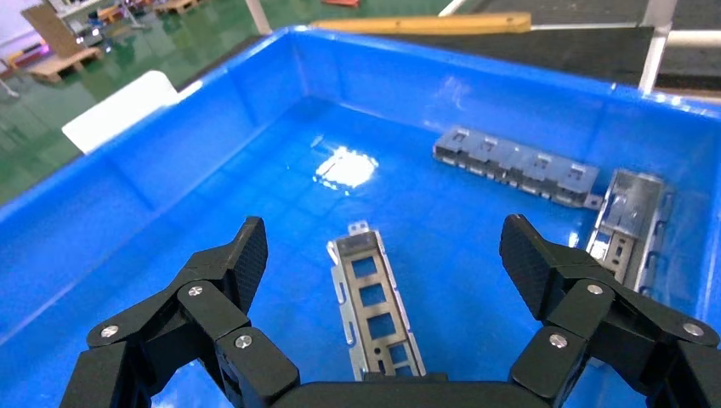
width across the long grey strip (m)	0.035
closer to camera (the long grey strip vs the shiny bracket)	shiny bracket
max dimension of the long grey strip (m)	0.119
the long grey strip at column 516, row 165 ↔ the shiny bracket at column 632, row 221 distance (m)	0.085
